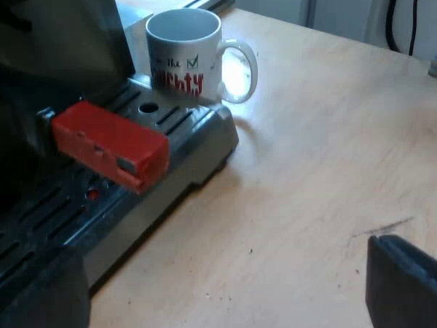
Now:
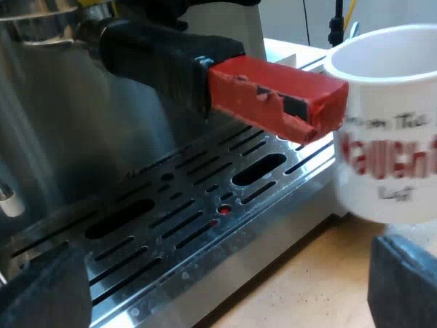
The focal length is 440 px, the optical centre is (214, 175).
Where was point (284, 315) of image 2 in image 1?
[154, 278]
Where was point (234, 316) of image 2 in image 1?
[111, 286]
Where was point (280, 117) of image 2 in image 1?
[115, 170]
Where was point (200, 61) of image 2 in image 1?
[42, 116]
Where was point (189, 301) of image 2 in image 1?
hidden
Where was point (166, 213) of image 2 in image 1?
[35, 203]
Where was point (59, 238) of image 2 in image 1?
out of view
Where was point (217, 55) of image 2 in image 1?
[57, 106]
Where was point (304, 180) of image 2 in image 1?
hidden
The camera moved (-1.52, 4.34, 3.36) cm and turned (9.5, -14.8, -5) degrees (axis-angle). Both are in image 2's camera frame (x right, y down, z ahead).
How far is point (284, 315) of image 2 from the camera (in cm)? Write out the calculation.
Same point in image 1: (154, 278)
Lens distortion: small
Without the rotation = (154, 278) rotated by (-9.5, 14.8, 5) degrees = (256, 357)
Disparity in y = 357 − 315 = 42 px
Pixels from centre = 357 − 175 = 182 px
Depth = (focal length × move down − pixels from centre × move ahead) ÷ disparity = (440 × 4.34 − 182 × 3.36) ÷ 42 = (1909.6 − 611.52) ÷ 42 = 1298.08 ÷ 42 = 30.9 cm
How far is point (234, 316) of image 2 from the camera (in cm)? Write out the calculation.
Same point in image 1: (111, 286)
Lens distortion: small
Without the rotation = (111, 286) rotated by (-9.5, 14.8, 5) degrees = (211, 358)
Disparity in y = 358 − 316 = 42 px
Pixels from centre = 358 − 175 = 183 px
Depth = (focal length × move down − pixels from centre × move ahead) ÷ disparity = (440 × 4.34 − 183 × 3.36) ÷ 42 = (1909.6 − 614.88) ÷ 42 = 1294.72 ÷ 42 = 30.8 cm
